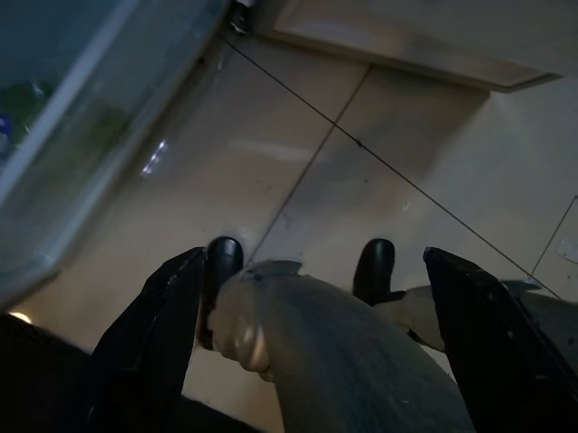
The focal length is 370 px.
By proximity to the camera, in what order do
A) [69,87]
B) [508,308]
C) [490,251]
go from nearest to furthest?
[508,308] < [69,87] < [490,251]

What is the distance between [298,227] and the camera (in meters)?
0.655

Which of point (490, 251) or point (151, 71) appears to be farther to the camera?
point (490, 251)

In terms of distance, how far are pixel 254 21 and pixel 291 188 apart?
0.908 ft

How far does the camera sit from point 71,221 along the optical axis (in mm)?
520

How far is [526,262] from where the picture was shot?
2.464ft

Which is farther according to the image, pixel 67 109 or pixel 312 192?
pixel 312 192

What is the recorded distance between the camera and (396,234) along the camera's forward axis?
27.12 inches

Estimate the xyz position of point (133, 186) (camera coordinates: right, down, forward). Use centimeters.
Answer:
(-24.9, -4.6, 57.5)

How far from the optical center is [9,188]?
291 mm

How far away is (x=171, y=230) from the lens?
604mm

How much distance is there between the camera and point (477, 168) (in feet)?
2.337

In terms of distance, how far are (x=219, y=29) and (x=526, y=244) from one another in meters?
0.713

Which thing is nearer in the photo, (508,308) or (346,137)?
(508,308)

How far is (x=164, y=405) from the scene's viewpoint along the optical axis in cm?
7.8

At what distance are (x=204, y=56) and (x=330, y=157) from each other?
266mm

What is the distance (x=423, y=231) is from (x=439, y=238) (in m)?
0.036

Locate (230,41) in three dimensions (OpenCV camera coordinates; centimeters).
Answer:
(-9.9, -28.2, 59.5)

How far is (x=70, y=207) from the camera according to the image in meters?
0.487

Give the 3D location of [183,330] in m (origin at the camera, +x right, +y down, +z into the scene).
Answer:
(-0.027, 0.029, 0.092)

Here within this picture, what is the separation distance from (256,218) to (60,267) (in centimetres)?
31.0

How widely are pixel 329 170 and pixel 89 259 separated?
41.6cm

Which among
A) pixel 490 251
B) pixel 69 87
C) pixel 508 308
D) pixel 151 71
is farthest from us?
pixel 490 251
